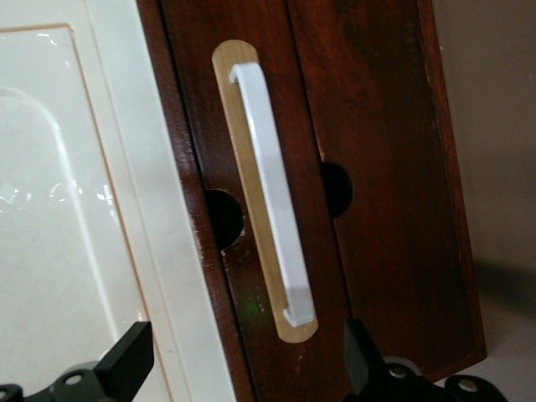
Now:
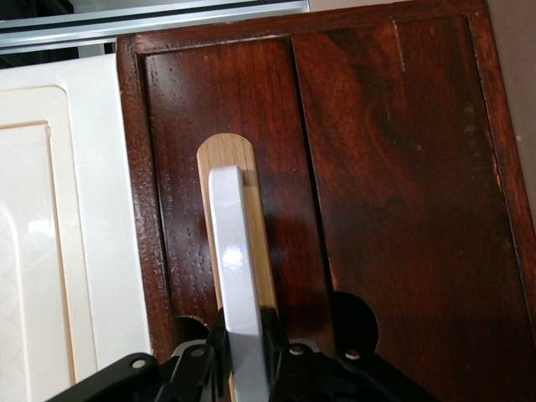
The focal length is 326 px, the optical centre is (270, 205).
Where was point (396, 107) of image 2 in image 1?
[360, 22]
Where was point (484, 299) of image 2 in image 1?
[419, 162]
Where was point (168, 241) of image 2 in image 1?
[194, 129]
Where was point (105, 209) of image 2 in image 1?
[136, 105]
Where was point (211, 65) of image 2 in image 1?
out of view
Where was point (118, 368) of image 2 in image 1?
on the gripper
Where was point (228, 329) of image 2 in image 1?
[262, 176]
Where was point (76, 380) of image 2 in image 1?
[129, 245]
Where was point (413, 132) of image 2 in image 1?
[372, 42]
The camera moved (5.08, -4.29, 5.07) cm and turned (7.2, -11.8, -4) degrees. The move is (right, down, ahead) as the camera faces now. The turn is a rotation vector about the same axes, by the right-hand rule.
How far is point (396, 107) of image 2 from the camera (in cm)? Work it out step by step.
Same point in image 1: (360, 22)
Lens distortion: small
With the camera's turn undone = (360, 22) rotated by (-7.2, 11.8, 4) degrees = (441, 69)
Disparity in x = 441 - 396 = 45 px
Pixels from centre = 441 - 270 = 171 px
Depth = (focal length × move right - pixels from centre × move ahead) / disparity = (326 × 5.08 - 171 × 5.07) / 45 = (1656.08 - 866.97) / 45 = 789.11 / 45 = 17.5 cm
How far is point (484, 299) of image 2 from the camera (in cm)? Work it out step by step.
Same point in image 1: (419, 162)
Lens distortion: small
With the camera's turn undone = (419, 162) rotated by (-7.2, 11.8, 4) degrees = (510, 215)
Disparity in y = 215 - 299 = -84 px
Pixels from centre = 215 - 205 = 10 px
Depth = (focal length × move down - pixels from centre × move ahead) / disparity = (326 × (-4.29) - 10 × 5.07) / (-84) = (-1398.54 - 50.7) / (-84) = -1449.24 / (-84) = 17.3 cm
